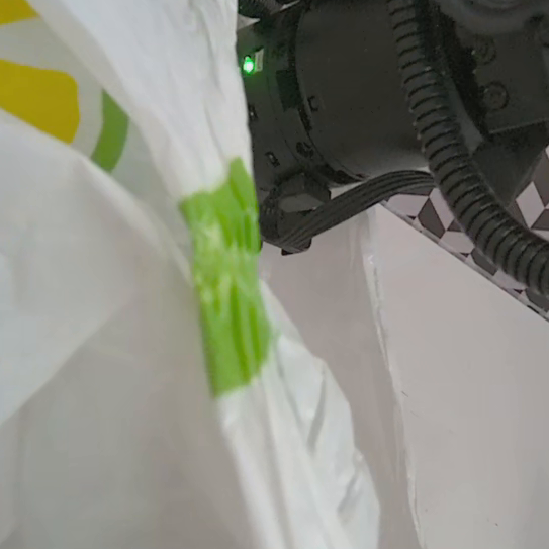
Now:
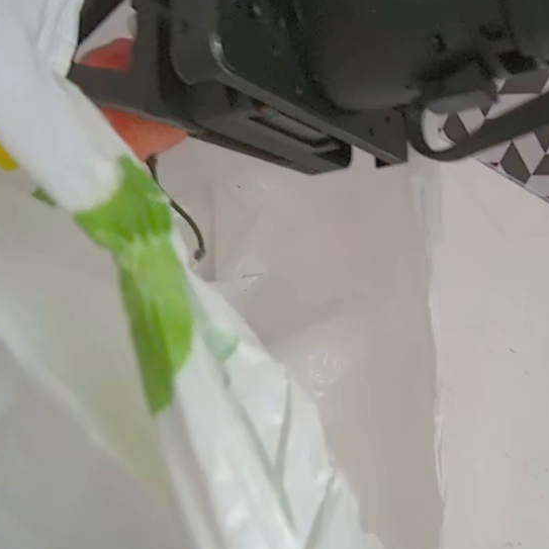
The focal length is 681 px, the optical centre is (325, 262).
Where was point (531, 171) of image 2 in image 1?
[445, 227]
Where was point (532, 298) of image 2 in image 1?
[429, 345]
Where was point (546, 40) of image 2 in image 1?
moved
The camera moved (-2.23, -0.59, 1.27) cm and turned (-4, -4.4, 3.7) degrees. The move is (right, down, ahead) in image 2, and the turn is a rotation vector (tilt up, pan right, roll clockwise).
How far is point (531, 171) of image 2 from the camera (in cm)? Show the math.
In image 1: (445, 227)
Lens distortion: small
Without the rotation = (445, 227) rotated by (4, 4.4, -3.7) degrees = (497, 169)
Disparity in x = 497 - 531 = -34 px
Pixels from centre = 497 - 325 = 172 px
Depth = (focal length · move right - pixels from centre · move ahead) / disparity = (681 · (-2.23) - 172 · 1.27) / (-34) = (-1518.63 - 218.44) / (-34) = -1737.07 / (-34) = 51.1 cm
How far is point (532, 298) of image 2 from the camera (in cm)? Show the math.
In image 1: (429, 345)
Lens distortion: small
Without the rotation = (429, 345) rotated by (4, 4.4, -3.7) degrees = (486, 289)
Disparity in x = 486 - 532 = -46 px
Pixels from centre = 486 - 325 = 161 px
Depth = (focal length · move right - pixels from centre · move ahead) / disparity = (681 · (-2.23) - 161 · 1.27) / (-46) = (-1518.63 - 204.47) / (-46) = -1723.1 / (-46) = 37.5 cm
